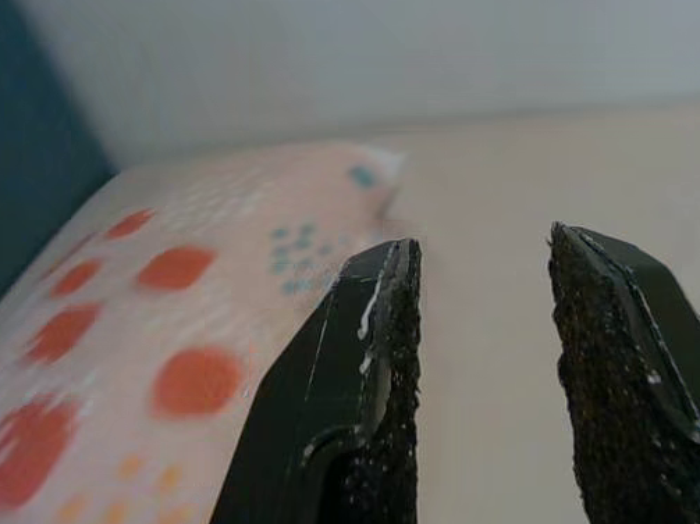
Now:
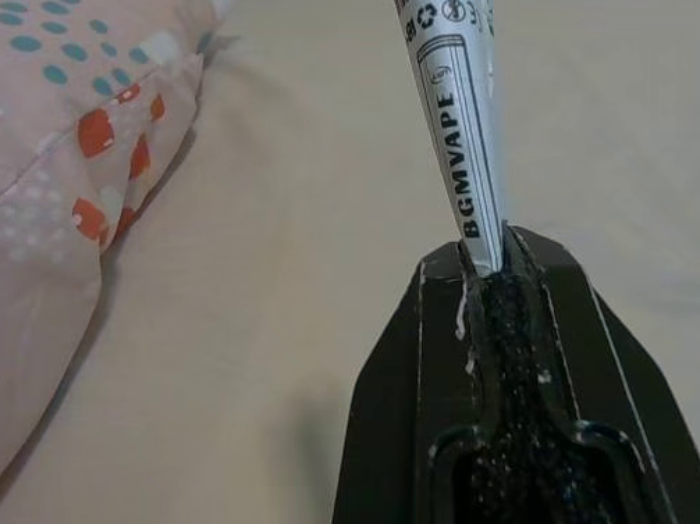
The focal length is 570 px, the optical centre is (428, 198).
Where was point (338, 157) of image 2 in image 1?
[492, 331]
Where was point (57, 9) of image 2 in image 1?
[303, 244]
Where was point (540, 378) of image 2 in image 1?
on the gripper
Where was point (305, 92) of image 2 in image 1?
[459, 257]
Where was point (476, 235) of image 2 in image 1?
moved
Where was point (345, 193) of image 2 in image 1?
[500, 371]
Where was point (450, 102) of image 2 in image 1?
moved
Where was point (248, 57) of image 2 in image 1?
[409, 215]
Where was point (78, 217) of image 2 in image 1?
hidden
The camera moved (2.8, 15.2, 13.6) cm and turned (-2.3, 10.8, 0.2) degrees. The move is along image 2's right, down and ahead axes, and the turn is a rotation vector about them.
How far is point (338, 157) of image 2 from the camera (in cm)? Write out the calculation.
Same point in image 1: (492, 331)
Lens distortion: small
With the camera's turn undone = (492, 331) rotated by (2.3, -10.8, -0.2) degrees = (385, 307)
Disparity in y = 307 - 157 = 150 px
Pixels from centre = 307 - 198 = 109 px
Depth = (focal length * move down - pixels from centre * move ahead) / disparity = (570 * 15.2 - 109 * 13.6) / 150 = (8664 - 1482.4) / 150 = 7181.6 / 150 = 47.9 cm
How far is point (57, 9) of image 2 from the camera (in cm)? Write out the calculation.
Same point in image 1: (303, 244)
Lens distortion: small
With the camera's turn undone = (303, 244) rotated by (2.3, -10.8, -0.2) degrees = (185, 224)
Disparity in y = 224 - 9 = 215 px
Pixels from centre = 224 - 198 = 26 px
Depth = (focal length * move down - pixels from centre * move ahead) / disparity = (570 * 15.2 - 26 * 13.6) / 215 = (8664 - 353.6) / 215 = 8310.4 / 215 = 38.7 cm
